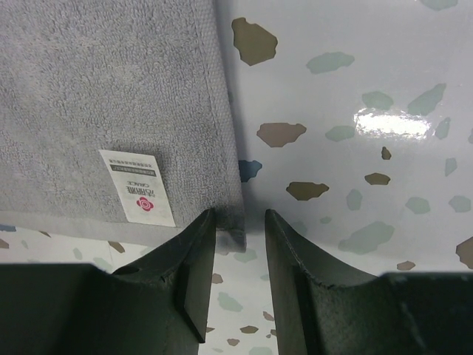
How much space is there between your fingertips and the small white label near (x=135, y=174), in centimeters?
About 6.1 centimeters from the small white label near (x=135, y=174).
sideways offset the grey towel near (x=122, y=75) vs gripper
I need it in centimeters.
Around 5.3 centimeters left.
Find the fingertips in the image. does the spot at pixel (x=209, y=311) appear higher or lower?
In the image, the spot at pixel (x=209, y=311) appears lower than the fingertips.
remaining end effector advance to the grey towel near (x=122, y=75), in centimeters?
I'd say 3.8 centimeters.
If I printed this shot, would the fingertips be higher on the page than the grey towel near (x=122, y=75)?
No.
